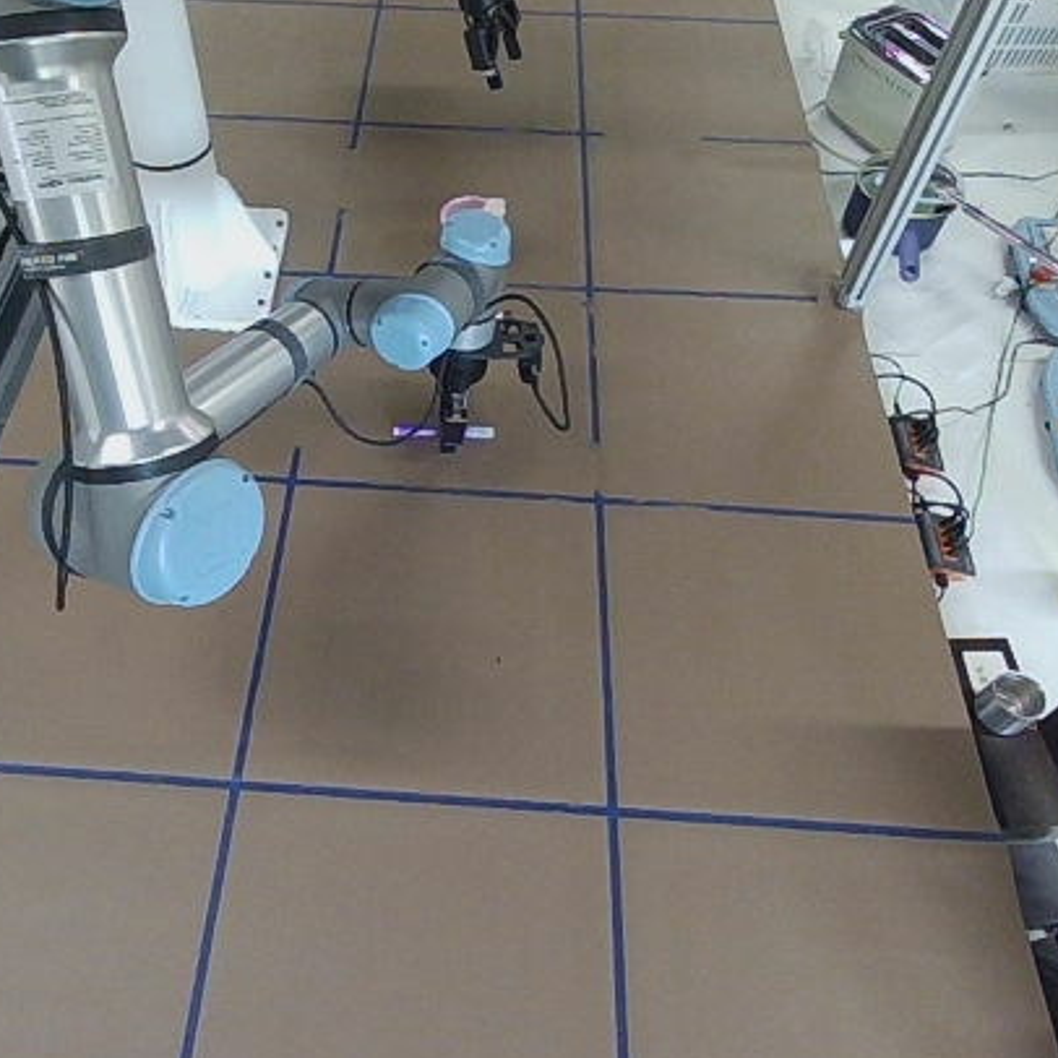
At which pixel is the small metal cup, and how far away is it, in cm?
(1009, 704), 108.7 cm
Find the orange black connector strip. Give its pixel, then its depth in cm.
(947, 532), 127.9 cm
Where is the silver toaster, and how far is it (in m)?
(887, 58), 1.753 m
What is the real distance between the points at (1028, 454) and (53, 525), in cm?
135.4
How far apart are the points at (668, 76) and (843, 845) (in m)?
1.417
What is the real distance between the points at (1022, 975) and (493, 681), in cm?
57.9
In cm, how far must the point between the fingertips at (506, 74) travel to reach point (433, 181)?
20.3
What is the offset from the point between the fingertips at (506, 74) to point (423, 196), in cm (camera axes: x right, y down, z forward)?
-13.2, 17.2, 6.6
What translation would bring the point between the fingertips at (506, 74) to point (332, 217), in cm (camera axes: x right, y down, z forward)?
-28.0, 21.6, 3.5
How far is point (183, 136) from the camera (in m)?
1.253
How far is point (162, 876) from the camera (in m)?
0.971
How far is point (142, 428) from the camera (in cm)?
70.2
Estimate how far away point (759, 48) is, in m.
1.865
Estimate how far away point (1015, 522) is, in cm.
134.3
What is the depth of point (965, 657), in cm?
113.8
